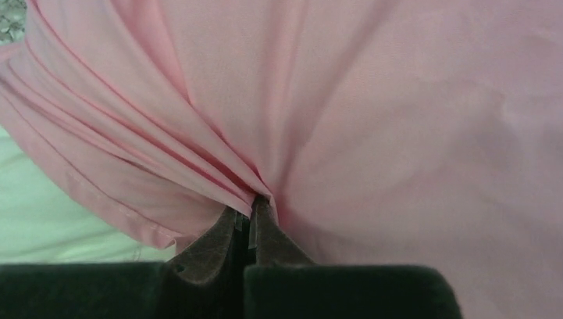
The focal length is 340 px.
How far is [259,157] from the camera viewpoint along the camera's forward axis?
14.0 centimetres

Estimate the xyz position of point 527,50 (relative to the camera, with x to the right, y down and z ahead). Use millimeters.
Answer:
(104, -46, 147)

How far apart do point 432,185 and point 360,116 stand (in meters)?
0.04

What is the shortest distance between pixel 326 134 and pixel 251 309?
11.7 centimetres

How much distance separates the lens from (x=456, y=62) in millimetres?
146

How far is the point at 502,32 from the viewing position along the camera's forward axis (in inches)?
5.82

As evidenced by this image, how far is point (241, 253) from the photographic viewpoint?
0.09m

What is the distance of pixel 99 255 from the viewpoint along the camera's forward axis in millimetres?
151

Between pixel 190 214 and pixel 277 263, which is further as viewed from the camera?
pixel 190 214

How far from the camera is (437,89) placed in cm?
14.5

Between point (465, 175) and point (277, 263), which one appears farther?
point (465, 175)

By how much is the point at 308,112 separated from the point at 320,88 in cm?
1.1

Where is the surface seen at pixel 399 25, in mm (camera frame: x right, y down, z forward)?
(50, -57, 145)

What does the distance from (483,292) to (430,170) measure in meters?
0.06

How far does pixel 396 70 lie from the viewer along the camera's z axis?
0.14m

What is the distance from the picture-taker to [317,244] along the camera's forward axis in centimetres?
15.2

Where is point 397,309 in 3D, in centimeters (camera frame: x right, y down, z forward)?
(1.1, 1.4, 3.1)

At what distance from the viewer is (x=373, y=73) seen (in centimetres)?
14.4

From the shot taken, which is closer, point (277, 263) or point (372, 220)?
point (277, 263)

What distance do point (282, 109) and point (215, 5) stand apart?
5.1 cm

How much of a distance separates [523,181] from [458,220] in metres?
0.03
